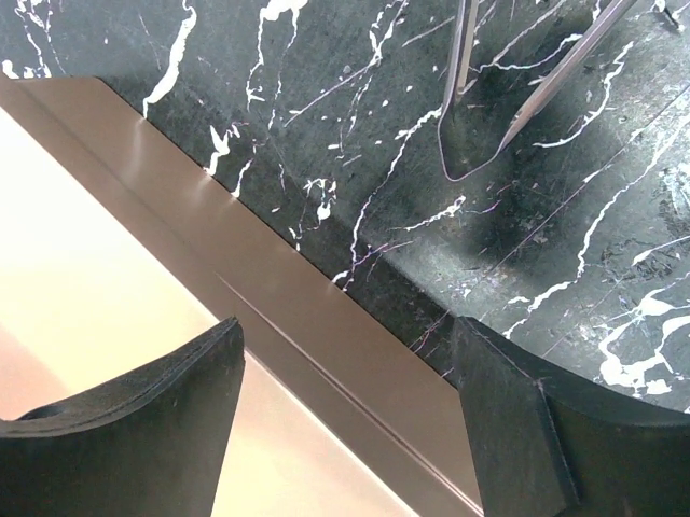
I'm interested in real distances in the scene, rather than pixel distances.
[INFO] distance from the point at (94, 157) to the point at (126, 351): 2.9 inches.
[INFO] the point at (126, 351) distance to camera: 7.0 inches.
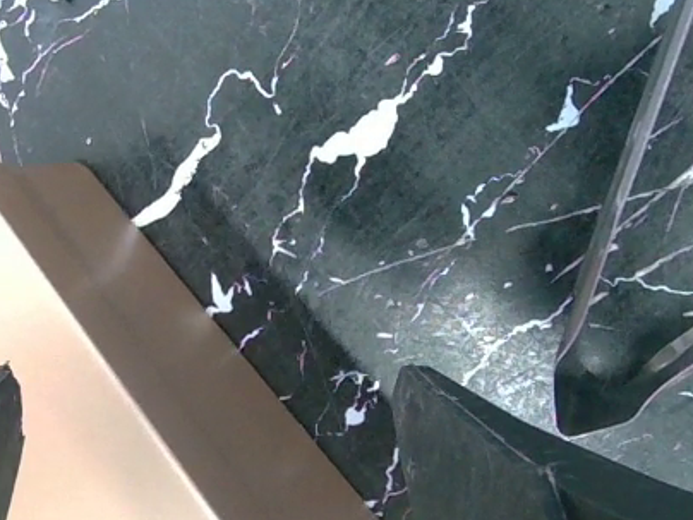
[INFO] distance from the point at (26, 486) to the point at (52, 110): 5.1 inches.
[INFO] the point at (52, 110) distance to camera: 9.9 inches.
